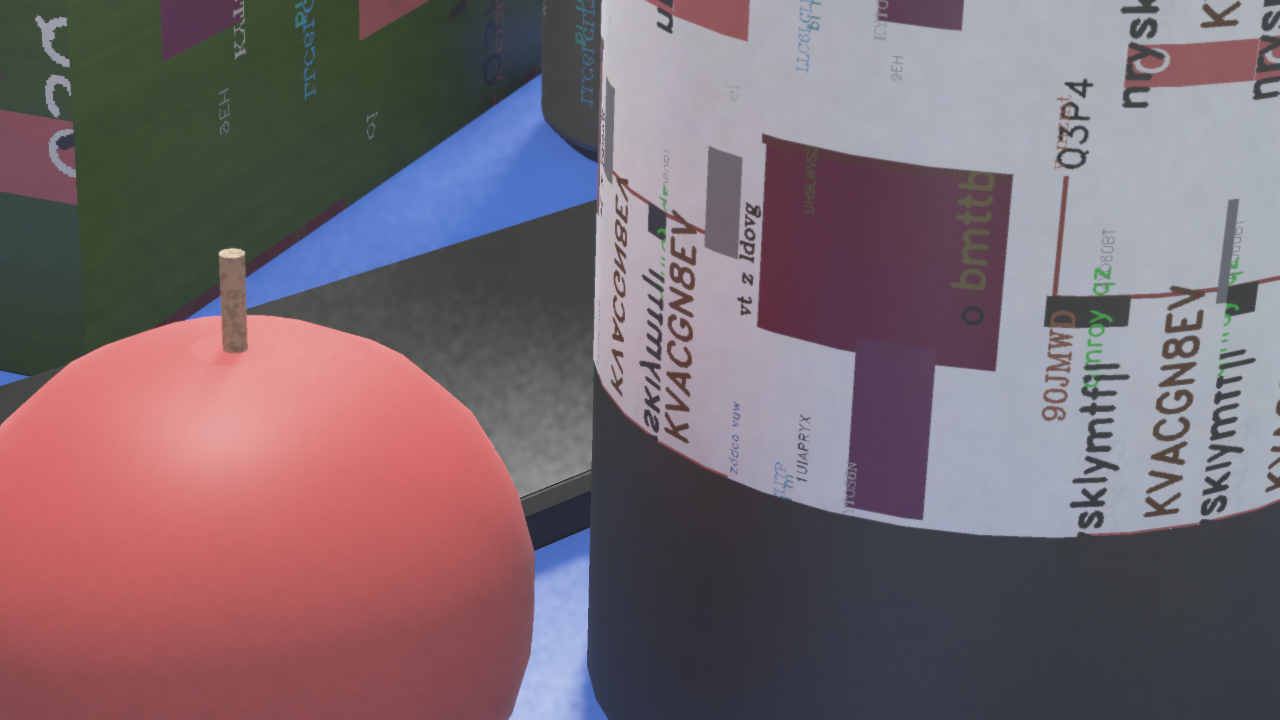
Point (285, 609) and point (293, 176) differ in depth, and the closer of them is point (285, 609).
Of point (421, 73) and point (225, 644), the camera is farther from point (421, 73).
Point (1074, 667) has a depth from the camera of 27.7 centimeters.
Measured from the camera, the closer of point (472, 399) and point (1201, 589) is point (1201, 589).
